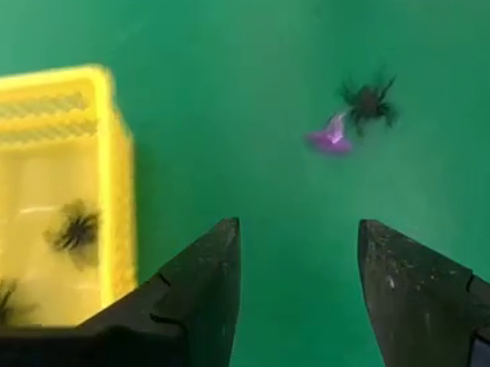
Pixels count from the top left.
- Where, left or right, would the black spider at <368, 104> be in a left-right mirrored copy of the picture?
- left
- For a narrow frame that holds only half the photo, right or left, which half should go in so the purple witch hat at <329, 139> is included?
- right
